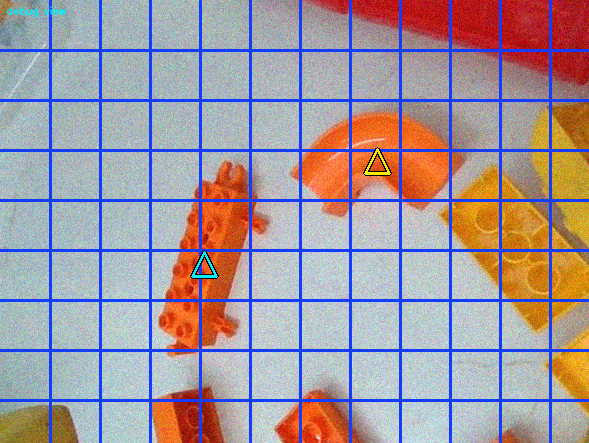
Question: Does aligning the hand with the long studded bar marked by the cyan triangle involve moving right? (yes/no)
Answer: no

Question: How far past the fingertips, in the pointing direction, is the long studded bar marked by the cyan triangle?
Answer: about 19.6 cm

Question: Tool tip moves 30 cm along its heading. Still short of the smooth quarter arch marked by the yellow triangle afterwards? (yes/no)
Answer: no

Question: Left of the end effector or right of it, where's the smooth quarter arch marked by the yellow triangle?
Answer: right

